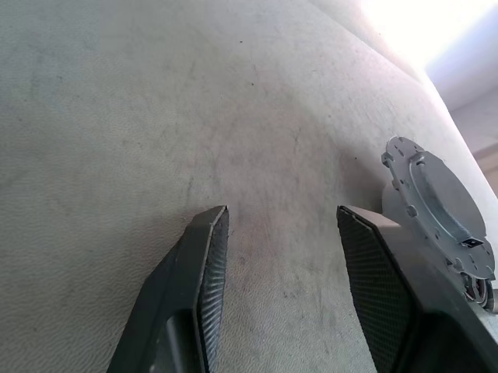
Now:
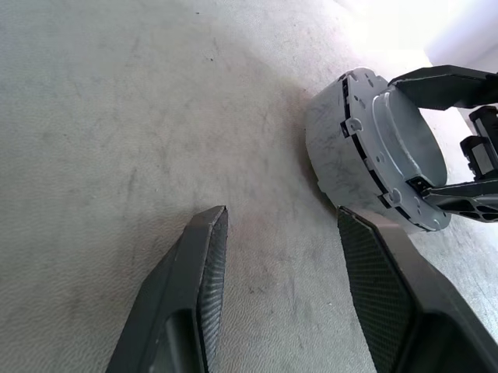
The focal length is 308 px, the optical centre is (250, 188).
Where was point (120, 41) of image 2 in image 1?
[176, 64]
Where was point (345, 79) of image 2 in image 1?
moved
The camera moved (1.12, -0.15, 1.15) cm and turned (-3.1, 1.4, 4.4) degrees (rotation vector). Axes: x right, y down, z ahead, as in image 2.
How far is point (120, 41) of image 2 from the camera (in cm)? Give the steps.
Same point in image 1: (176, 64)
Lens distortion: small
With the camera's turn undone = (176, 64) rotated by (3.1, -1.4, -4.4) degrees = (156, 50)
Shift in x = 156 - 120 = 36 px
Pixels from centre = 156 - 250 = -94 px
Depth = (focal length · move right - pixels from centre · move ahead) / shift = (308 · 1.12 - (-94) · 1.15) / 36 = (344.96 - (-108.1)) / 36 = 453.06 / 36 = 12.6 cm
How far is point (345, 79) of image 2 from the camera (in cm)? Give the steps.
Same point in image 1: it moved, so can't triangulate
Depth ≈ 14.9 cm
